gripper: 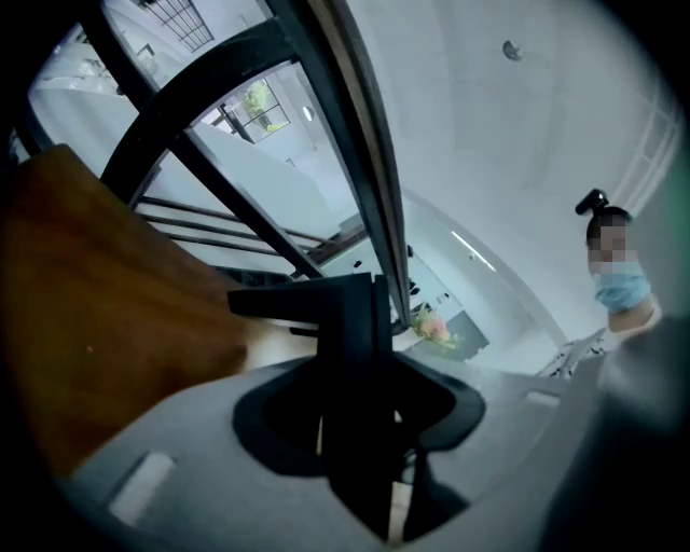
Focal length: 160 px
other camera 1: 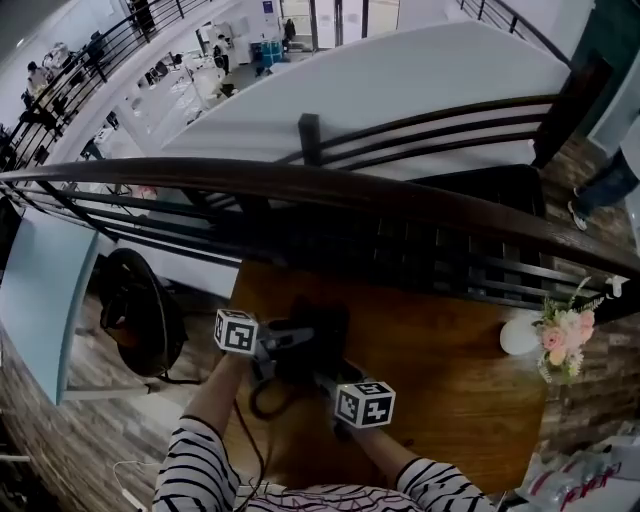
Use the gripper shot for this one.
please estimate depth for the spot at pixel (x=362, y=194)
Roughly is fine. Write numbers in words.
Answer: Thirty-one centimetres
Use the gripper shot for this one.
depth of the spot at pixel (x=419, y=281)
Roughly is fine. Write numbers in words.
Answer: Four hundred eighteen centimetres
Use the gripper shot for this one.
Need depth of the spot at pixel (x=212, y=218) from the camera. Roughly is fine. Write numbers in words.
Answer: One hundred thirty-four centimetres
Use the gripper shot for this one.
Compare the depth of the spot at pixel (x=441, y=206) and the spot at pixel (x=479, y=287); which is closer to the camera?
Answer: The spot at pixel (x=441, y=206)
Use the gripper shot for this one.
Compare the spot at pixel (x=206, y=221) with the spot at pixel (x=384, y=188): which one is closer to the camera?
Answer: The spot at pixel (x=384, y=188)
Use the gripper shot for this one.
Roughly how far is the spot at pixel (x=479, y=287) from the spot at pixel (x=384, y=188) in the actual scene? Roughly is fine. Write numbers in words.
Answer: Four hundred thirteen centimetres
